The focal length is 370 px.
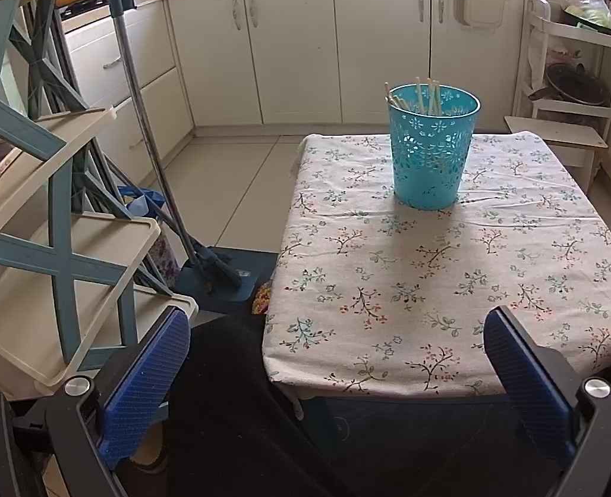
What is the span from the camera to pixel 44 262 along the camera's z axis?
274mm

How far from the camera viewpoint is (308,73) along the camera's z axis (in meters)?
1.414

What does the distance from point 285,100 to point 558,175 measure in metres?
1.246

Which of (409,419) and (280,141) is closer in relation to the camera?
(409,419)

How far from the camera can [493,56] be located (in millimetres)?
1153

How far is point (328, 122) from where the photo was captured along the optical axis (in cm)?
156.3

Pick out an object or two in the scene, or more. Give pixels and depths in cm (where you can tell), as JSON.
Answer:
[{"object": "upright turquoise perforated plastic basket", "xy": [431, 147], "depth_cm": 45.1}, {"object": "floral-print cloth", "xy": [456, 284], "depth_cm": 42.4}, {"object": "grey-handled mop", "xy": [153, 134]}]

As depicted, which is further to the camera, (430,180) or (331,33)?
(331,33)

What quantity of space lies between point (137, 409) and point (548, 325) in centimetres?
42.2

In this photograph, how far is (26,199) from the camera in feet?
0.801

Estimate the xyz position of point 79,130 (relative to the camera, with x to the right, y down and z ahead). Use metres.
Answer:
(-0.231, -0.111, 0.305)

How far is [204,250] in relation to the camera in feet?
3.119

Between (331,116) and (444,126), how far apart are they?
119.1 cm

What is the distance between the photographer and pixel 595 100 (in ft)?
3.111

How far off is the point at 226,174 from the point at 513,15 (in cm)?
134.1

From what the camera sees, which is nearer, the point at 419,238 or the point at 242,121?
the point at 419,238

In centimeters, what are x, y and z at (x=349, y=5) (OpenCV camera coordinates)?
(15.4, -91.9, 116.8)

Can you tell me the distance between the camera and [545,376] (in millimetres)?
74
